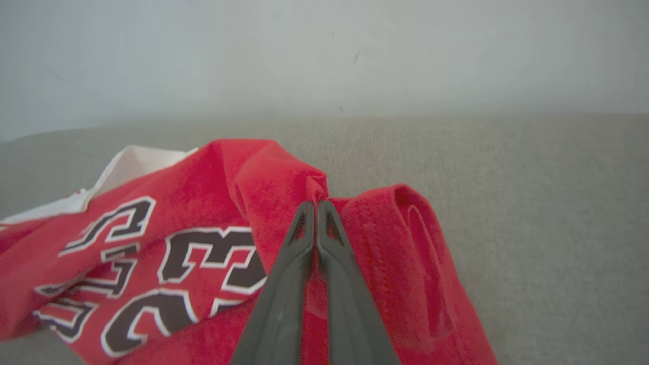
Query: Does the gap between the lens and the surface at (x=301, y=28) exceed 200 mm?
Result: yep
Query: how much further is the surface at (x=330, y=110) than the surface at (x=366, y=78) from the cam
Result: 58 mm
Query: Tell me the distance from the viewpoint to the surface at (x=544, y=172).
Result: 200 mm
